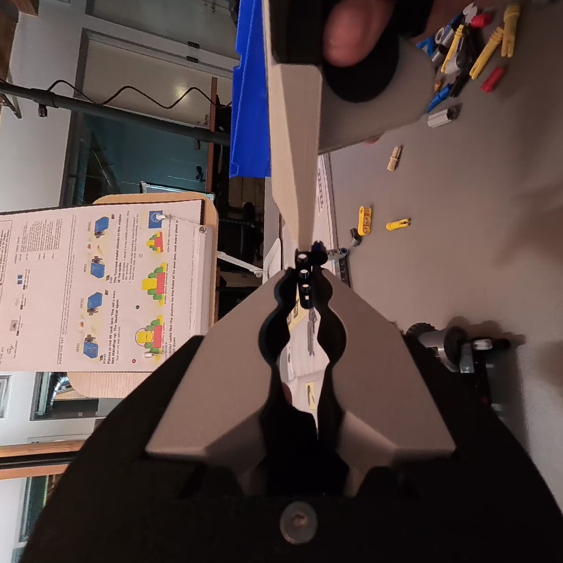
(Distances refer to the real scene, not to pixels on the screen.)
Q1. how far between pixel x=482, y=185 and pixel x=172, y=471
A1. 17.3 cm

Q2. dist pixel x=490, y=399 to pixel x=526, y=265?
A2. 6.1 cm

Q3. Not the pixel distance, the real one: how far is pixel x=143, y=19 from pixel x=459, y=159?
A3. 597.5 cm

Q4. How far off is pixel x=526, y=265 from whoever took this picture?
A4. 12.3 cm

